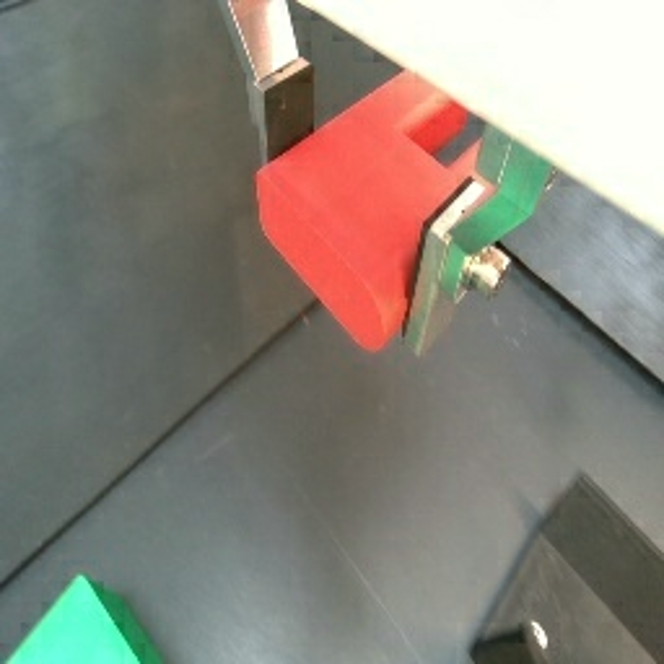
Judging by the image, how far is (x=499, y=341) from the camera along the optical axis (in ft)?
1.111

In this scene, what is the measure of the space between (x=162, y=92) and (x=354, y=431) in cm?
21.9

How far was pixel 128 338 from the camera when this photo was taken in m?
0.268

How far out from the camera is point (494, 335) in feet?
1.117

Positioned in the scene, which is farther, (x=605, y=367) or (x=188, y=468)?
(x=605, y=367)

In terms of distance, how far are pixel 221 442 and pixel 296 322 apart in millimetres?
95

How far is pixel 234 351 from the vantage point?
307 mm

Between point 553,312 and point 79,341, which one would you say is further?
point 553,312

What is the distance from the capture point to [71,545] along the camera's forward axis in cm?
25.8

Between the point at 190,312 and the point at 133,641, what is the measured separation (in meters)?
0.153

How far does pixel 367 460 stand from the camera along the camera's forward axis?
290 millimetres

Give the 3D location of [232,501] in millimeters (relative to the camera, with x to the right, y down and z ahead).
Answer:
(-62, 85, 275)

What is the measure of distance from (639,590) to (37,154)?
40.3cm

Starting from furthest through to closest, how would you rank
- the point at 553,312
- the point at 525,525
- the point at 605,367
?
1. the point at 553,312
2. the point at 605,367
3. the point at 525,525

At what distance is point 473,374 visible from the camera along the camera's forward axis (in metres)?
0.324

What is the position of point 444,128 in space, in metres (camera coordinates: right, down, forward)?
(0.056, -0.071, 0.186)

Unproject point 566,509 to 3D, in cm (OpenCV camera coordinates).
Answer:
(15.5, 8.4, 25.7)

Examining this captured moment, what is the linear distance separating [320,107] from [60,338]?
225mm

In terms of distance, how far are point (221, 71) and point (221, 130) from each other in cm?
3.1

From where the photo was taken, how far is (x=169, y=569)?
0.255m

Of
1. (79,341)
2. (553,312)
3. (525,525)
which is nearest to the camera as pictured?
(79,341)

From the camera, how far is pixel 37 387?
0.244m

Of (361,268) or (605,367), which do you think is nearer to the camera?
(361,268)
